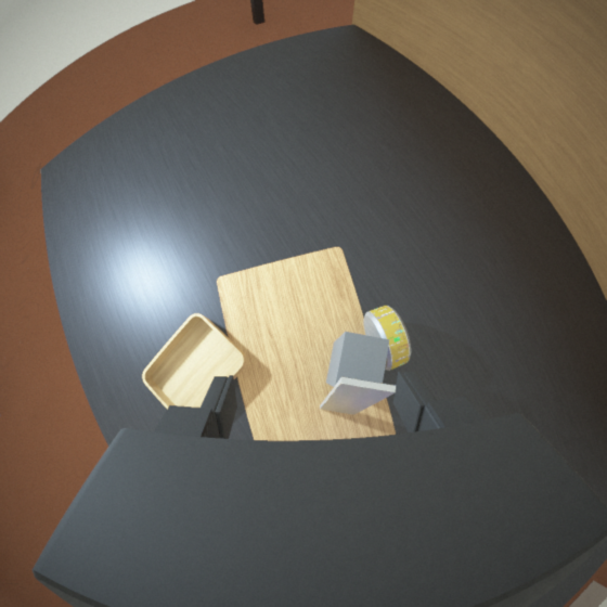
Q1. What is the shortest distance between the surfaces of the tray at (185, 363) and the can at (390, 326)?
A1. About 7.0 inches

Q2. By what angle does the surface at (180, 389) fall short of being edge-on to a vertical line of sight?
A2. About 90 degrees

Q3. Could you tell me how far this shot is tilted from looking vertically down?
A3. About 13 degrees

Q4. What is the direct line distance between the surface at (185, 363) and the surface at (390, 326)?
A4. About 11.9 inches

